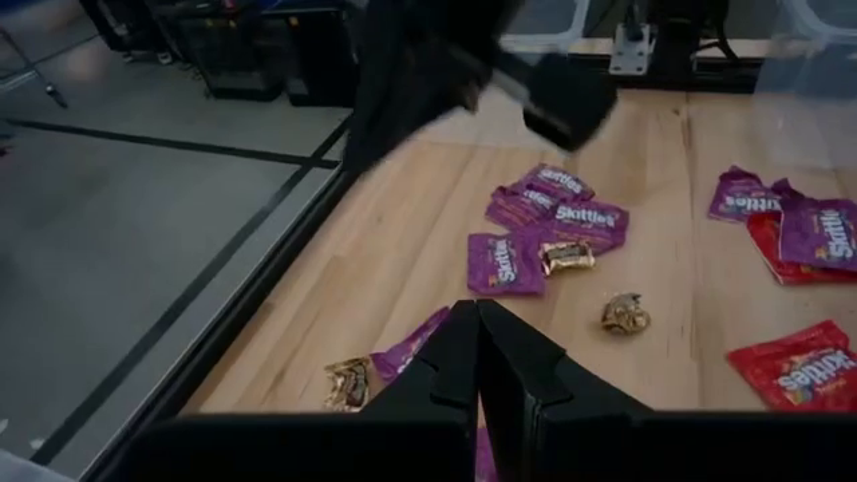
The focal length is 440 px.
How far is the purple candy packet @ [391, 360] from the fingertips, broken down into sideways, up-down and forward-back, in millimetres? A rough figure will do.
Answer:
left by 44mm; down by 160mm; forward by 212mm
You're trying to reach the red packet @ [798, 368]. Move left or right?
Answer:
right
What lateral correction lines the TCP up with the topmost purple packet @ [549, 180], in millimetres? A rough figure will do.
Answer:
right by 122mm
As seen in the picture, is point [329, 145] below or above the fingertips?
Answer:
above
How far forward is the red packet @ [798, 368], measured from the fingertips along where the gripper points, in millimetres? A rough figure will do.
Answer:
163mm
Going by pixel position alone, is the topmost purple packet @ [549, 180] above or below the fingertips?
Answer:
above
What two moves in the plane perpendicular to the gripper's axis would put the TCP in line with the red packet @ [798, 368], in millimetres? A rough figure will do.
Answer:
right by 252mm; down by 133mm
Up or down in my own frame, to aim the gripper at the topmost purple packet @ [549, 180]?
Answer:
down
